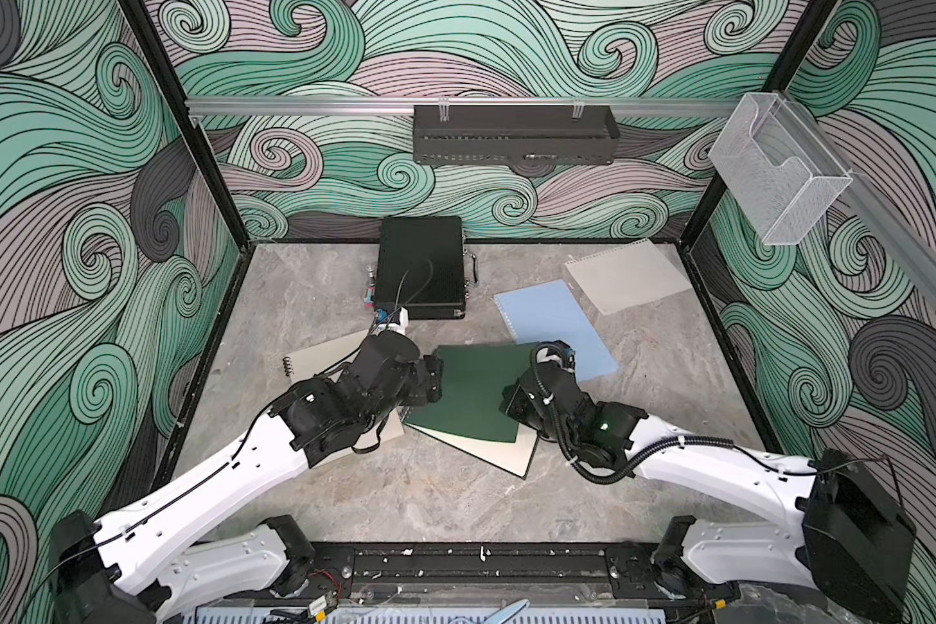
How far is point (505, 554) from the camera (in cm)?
77.9
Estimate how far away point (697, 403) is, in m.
0.946
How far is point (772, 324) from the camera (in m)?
0.970
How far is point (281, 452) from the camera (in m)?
0.469
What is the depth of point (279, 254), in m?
1.216
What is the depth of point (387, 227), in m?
1.209
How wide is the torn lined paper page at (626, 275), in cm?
25.4
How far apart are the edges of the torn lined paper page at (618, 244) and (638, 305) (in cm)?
18.8
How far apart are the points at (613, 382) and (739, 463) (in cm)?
49.4
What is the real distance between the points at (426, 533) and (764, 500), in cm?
52.6
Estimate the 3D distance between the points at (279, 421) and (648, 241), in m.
1.071
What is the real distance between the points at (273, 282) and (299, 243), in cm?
14.4
